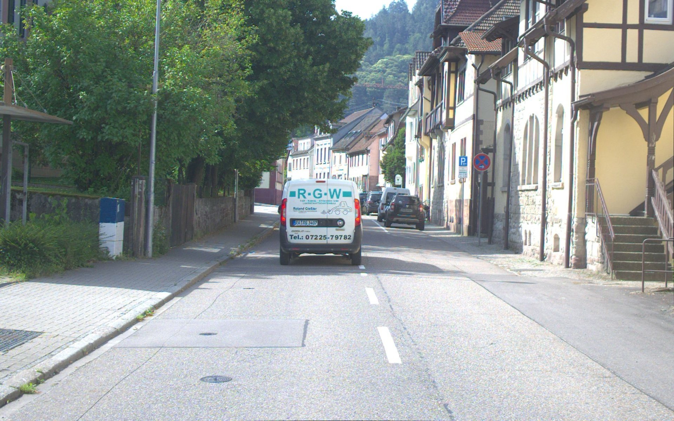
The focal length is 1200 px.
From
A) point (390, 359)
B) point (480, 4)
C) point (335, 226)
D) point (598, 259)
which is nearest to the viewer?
point (390, 359)

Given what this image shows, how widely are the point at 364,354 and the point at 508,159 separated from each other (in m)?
29.5

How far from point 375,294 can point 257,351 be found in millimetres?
6927

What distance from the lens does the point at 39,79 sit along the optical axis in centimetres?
2569

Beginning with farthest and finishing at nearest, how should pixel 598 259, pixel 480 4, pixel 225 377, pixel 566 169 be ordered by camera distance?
pixel 480 4 > pixel 566 169 > pixel 598 259 > pixel 225 377

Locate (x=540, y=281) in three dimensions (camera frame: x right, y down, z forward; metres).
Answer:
(3.91, 1.43, 22.84)

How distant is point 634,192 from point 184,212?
34.2ft

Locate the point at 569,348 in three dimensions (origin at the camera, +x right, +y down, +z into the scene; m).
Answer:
(2.46, 1.49, 12.61)

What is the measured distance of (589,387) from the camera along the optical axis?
394 inches

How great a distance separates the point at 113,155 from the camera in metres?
25.6

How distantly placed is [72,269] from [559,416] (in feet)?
40.0

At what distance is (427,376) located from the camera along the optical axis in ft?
33.9

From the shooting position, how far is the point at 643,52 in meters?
26.9

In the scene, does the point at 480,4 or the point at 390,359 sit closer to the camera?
the point at 390,359

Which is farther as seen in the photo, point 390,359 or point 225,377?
point 390,359

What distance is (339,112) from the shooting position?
39.9m

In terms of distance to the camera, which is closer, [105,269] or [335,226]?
[105,269]

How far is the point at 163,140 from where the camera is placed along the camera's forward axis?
81.3ft

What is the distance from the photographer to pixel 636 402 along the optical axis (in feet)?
30.7

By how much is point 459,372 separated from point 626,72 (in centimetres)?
1780

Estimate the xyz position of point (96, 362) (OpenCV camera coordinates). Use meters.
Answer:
(-2.17, 1.41, 10.91)

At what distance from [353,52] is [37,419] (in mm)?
33445

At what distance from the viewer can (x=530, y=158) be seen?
35.5 m
